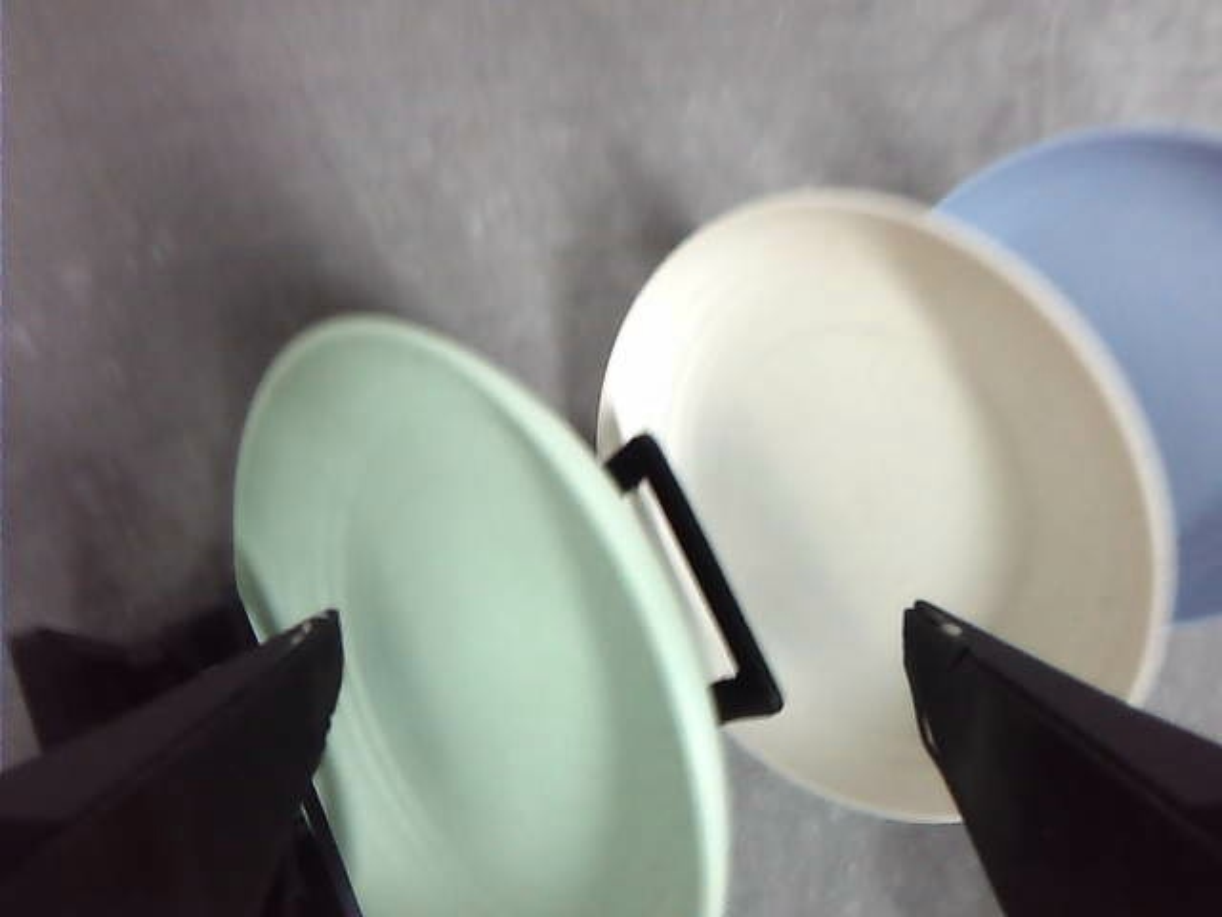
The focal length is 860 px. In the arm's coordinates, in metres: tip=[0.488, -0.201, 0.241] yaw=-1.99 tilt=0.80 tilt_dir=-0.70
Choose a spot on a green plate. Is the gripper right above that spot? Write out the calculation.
Green plate: at (480, 633)
Spot straight below the gripper: (509, 718)
Gap right in the image ≈ -0.010 m
Gap up in the image ≈ 0.022 m
Image right, in the arm's axes = (cos(yaw), sin(yaw)) = (cos(-1.99), sin(-1.99)) = (-0.407, -0.913)
Image up, in the arm's axes = (-sin(yaw), cos(yaw)) = (0.913, -0.407)
Move = gap right · image right + gap up · image up = -0.010 · (-0.407, -0.913) + 0.022 · (0.913, -0.407) = (0.024, 0.000) m
Target = tip + move = (0.488, -0.201) + (0.024, 0.000) = (0.512, -0.201) m
Distance to move = √(0.024² + 0.000²) = 0.024 m
Lined up (within 0.02 m)? 0.024 ≥ 0.02, so no
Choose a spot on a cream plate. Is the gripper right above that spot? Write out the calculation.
Cream plate: at (898, 518)
Spot straight below the gripper: (509, 718)
Gap right in the image ≈ 0.120 m
Gap up in the image ≈ 0.063 m
Image right, in the arm's axes = (cos(yaw), sin(yaw)) = (cos(-1.99), sin(-1.99)) = (-0.407, -0.913)
Image up, in the arm's axes = (-sin(yaw), cos(yaw)) = (0.913, -0.407)
Move = gap right · image right + gap up · image up = 0.120 · (-0.407, -0.913) + 0.063 · (0.913, -0.407) = (0.009, -0.135) m
Target = tip + move = (0.488, -0.201) + (0.009, -0.135) = (0.497, -0.336) m
Distance to move = √(0.009² + (-0.135)²) = 0.135 m
Lined up (within 0.02 m)? 0.135 ≥ 0.02, so no
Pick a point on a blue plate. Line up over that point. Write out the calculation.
Blue plate: at (1127, 287)
Spot straight below the gripper: (509, 718)
Gap right in the image ≈ 0.234 m
Gap up in the image ≈ 0.169 m
Image right, in the arm's axes = (cos(yaw), sin(yaw)) = (cos(-1.99), sin(-1.99)) = (-0.407, -0.913)
Image up, in the arm's axes = (-sin(yaw), cos(yaw)) = (0.913, -0.407)
Move = gap right · image right + gap up · image up = 0.234 · (-0.407, -0.913) + 0.169 · (0.913, -0.407) = (0.059, -0.282) m
Target = tip + move = (0.488, -0.201) + (0.059, -0.282) = (0.547, -0.483) m
Distance to move = √(0.059² + (-0.282)²) = 0.288 m
Lined up to begin with (within 0.02 m)? 0.288 ≥ 0.02, so no
